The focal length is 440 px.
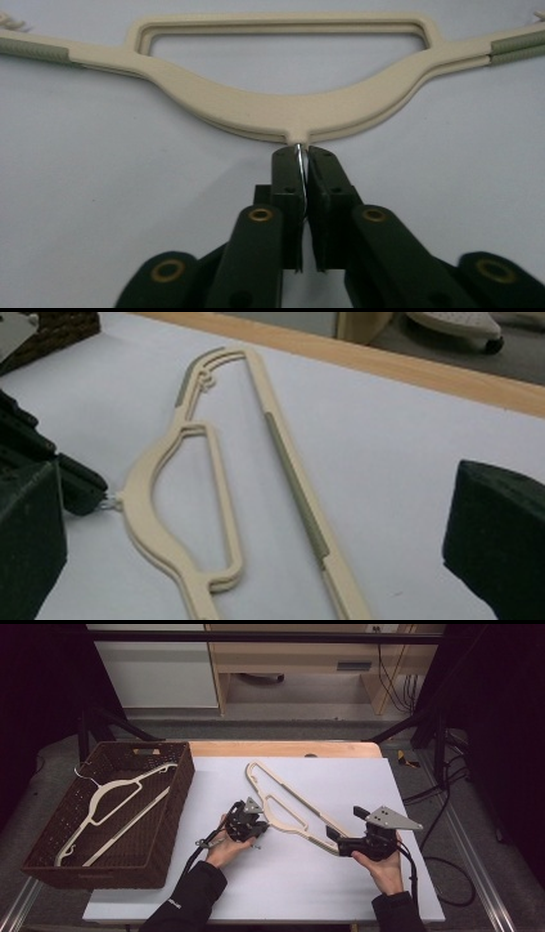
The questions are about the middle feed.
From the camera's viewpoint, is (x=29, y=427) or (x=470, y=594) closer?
(x=470, y=594)

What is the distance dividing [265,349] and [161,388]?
12.6cm

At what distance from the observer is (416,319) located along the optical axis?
6.225 feet

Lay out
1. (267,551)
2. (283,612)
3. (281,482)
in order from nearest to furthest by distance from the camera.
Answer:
(283,612) < (267,551) < (281,482)

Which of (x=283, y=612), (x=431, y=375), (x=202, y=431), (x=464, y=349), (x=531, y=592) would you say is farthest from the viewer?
(x=464, y=349)

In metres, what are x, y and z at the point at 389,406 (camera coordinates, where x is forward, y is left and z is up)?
(0.392, -0.098, 0.051)

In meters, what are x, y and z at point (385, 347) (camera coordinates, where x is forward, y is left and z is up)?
(1.850, -0.450, 0.480)

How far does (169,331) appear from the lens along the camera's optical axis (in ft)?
1.700

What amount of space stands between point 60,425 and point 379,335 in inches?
69.95

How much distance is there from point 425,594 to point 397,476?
96 mm

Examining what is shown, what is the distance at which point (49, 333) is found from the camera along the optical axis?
45.7cm

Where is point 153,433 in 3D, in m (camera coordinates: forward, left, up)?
(0.359, 0.100, 0.027)

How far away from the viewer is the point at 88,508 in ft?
0.927

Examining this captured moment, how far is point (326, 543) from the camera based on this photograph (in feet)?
0.873

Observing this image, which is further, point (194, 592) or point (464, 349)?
point (464, 349)

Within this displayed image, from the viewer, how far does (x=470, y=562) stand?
0.317 feet

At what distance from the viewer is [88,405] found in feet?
1.281

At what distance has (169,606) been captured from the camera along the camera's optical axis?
23.8 cm

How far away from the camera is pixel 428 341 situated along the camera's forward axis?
1.892m

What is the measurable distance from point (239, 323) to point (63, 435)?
1.021 feet

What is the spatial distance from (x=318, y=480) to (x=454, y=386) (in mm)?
220

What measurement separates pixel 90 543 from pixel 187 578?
7.3 centimetres
